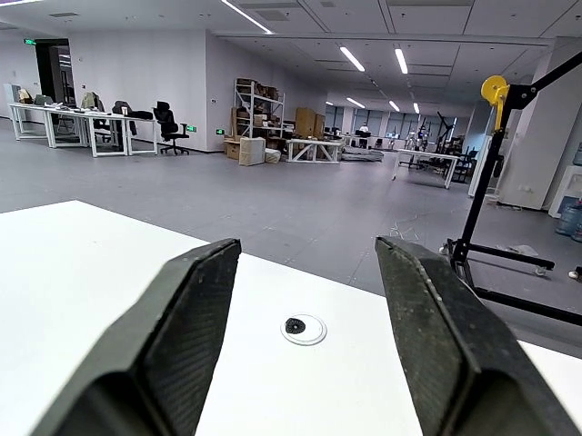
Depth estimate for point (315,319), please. ~14.9 in
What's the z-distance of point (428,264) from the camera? ~2.8 in
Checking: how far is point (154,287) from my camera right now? ~2.5 in
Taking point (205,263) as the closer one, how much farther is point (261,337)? ~10.3 in
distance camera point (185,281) ~2.6 in
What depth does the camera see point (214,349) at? ~3.1 in
